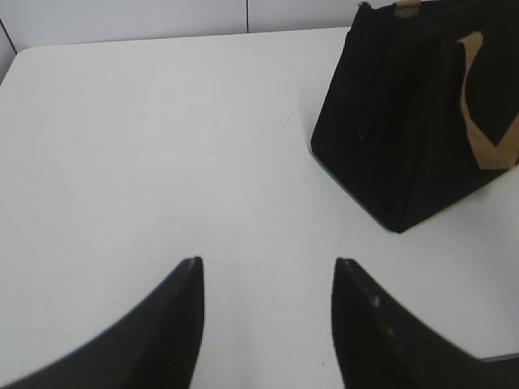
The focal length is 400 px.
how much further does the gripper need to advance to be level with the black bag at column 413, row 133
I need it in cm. approx. 23.0 cm
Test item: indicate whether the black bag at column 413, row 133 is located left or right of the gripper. right
